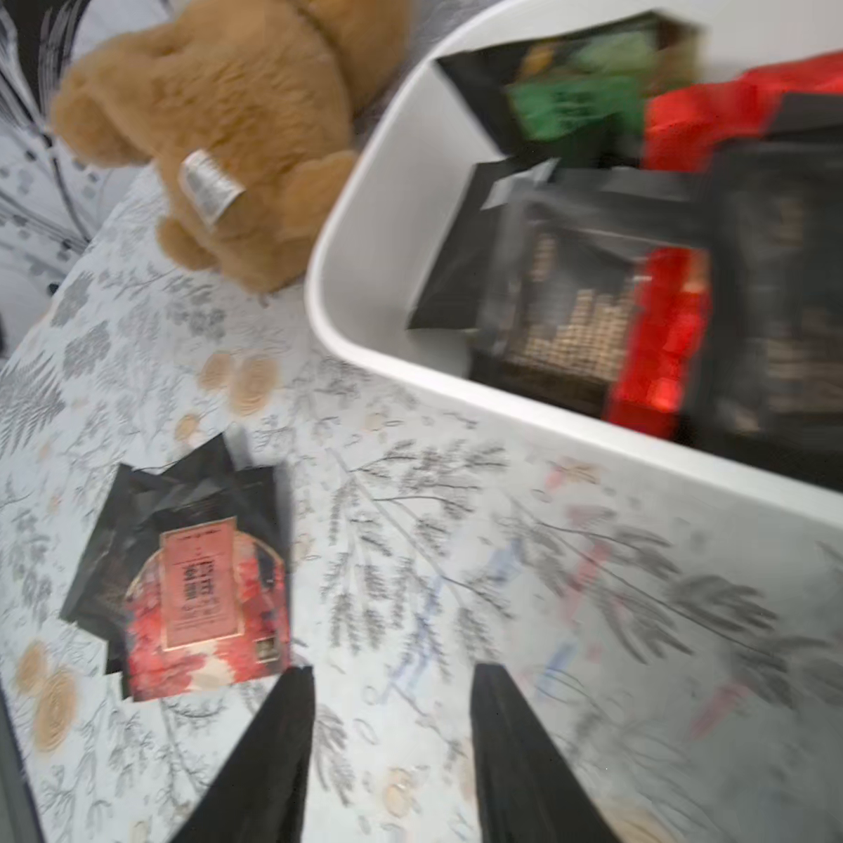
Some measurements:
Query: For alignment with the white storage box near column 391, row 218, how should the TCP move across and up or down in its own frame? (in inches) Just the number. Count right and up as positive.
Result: [-0.1, 2.7]
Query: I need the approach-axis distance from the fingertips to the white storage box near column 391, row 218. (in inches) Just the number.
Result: 6.7
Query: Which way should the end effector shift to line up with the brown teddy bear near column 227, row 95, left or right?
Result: left
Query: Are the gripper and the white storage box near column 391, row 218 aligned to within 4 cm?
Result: No.
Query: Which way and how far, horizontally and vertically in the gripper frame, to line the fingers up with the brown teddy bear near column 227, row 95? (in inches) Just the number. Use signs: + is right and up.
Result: [-3.0, 4.6]
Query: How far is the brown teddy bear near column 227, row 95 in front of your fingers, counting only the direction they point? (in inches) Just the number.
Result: 7.4
